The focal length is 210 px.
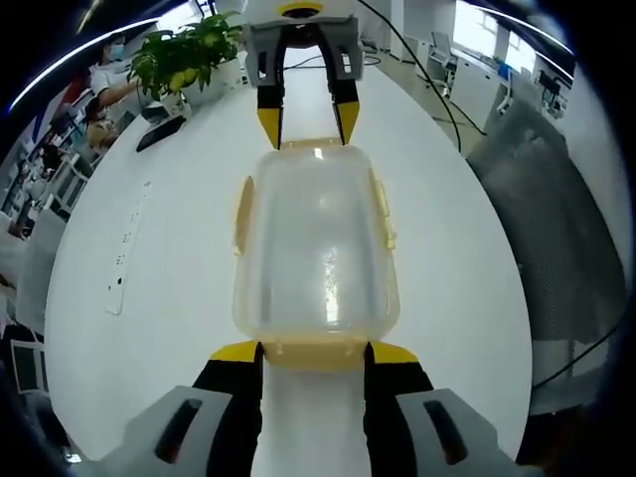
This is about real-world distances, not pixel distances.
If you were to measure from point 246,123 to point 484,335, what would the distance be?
513 mm

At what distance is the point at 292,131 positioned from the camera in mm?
324

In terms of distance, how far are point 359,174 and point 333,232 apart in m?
0.082

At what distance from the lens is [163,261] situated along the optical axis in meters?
0.230

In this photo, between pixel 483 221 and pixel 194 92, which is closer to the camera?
pixel 483 221

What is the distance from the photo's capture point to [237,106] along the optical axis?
0.410 meters

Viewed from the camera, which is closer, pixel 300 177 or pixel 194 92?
pixel 300 177

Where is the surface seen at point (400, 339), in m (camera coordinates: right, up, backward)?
(0.081, -0.087, -0.172)

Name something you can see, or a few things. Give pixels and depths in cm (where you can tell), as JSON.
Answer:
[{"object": "white table", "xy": [149, 298], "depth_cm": 20.7}, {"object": "potted plant", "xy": [189, 55]}, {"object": "food container", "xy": [316, 248], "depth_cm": 19.8}]

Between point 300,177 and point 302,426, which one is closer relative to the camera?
point 302,426

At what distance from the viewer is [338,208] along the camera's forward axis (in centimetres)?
21.3

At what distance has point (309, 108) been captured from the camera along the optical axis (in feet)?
1.187

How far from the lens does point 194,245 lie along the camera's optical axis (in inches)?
9.27

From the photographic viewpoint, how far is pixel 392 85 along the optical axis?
426mm

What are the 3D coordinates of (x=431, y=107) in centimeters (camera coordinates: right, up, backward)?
(148.8, 176.0, -192.1)

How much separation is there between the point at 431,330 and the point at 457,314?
36mm

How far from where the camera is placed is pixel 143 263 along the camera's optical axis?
23.2 cm
